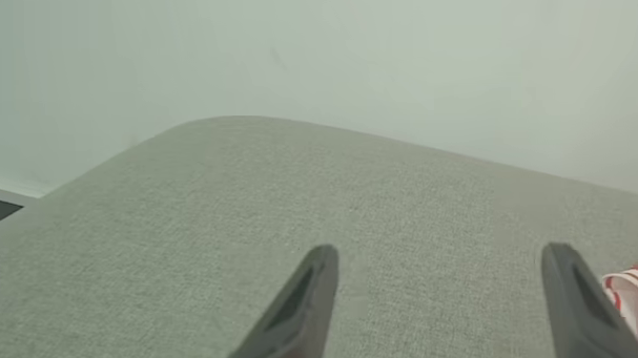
(1) The spot at 228,254 is how far from the camera?
Options: 305 mm | 191 mm
Solution: 305 mm
(2) How much distance lies between the spot at 15,119 and the spot at 29,313, point to point?
Options: 994 mm | 455 mm | 672 mm | 308 mm
Solution: 672 mm
(3) Distance from camera to the spot at 29,313: does it exceed 200 mm?
Options: Yes | No
Solution: Yes
